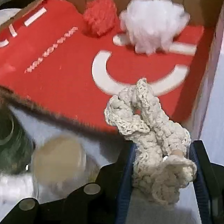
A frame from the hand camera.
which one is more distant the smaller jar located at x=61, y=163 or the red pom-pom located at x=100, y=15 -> the red pom-pom
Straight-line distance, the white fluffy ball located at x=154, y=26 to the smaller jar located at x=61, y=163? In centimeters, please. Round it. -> around 23 cm
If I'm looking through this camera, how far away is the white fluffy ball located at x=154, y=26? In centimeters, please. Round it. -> around 28 cm
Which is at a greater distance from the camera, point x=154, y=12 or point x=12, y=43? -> point x=12, y=43
